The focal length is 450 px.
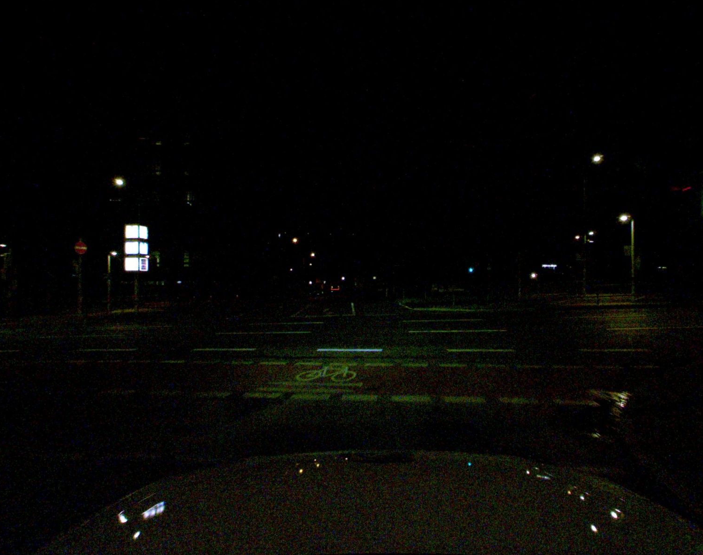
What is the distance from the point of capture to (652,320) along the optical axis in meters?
14.8

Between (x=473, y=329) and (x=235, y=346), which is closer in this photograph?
(x=235, y=346)

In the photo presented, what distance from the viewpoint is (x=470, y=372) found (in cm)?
759

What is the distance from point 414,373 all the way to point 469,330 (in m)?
6.62

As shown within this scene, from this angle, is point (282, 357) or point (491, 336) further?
point (491, 336)

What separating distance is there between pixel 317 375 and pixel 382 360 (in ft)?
6.00

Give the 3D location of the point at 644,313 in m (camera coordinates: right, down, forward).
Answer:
(11.06, 1.34, 16.61)

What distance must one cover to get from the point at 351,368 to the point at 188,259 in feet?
203

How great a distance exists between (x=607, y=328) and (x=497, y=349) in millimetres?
5432

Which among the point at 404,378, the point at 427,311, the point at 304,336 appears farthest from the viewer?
the point at 427,311

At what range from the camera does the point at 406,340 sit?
11845 mm

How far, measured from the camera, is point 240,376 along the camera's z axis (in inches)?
298

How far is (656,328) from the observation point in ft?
42.7

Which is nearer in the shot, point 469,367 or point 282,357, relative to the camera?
point 469,367

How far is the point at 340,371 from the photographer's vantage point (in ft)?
25.8

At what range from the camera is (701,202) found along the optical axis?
563 cm

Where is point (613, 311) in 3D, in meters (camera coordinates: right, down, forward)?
(10.47, 1.34, 17.66)

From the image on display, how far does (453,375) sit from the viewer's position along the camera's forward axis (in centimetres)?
746

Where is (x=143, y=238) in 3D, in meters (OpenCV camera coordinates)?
(-10.54, -1.96, 23.44)

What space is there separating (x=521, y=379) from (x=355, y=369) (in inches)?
110

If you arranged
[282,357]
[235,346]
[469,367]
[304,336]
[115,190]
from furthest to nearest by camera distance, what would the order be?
[115,190]
[304,336]
[235,346]
[282,357]
[469,367]

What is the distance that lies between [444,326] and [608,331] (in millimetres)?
4827

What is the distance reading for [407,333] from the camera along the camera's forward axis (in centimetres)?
1328
